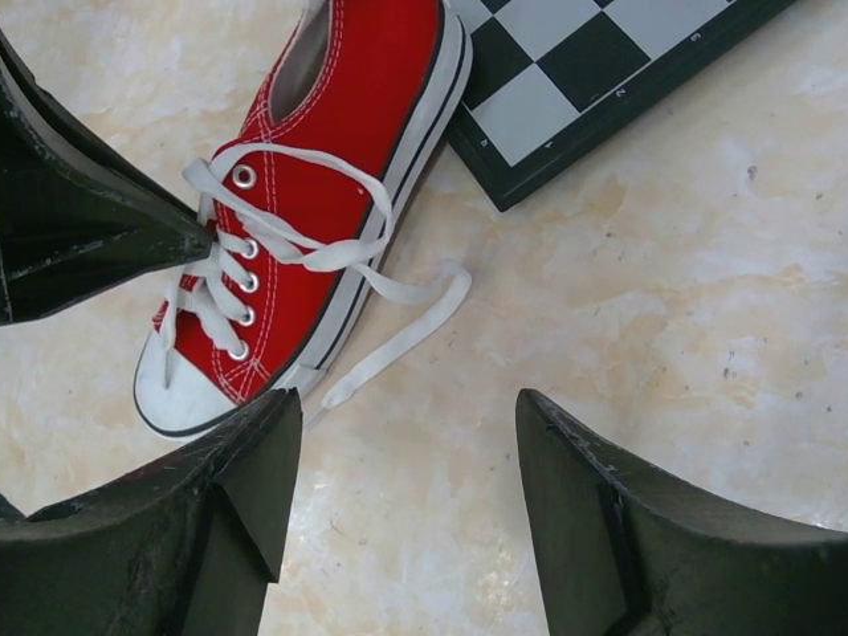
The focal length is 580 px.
Relative to the jaws, the side-to-side position of the white shoelace near column 221, row 310 is 8.5 cm to the left.
The red canvas shoe near column 304, row 186 is located 12.4 cm from the end effector's fingertips.
The fingertips would draw level with the white shoelace near column 221, row 310 after a forward move of 9.1 cm.
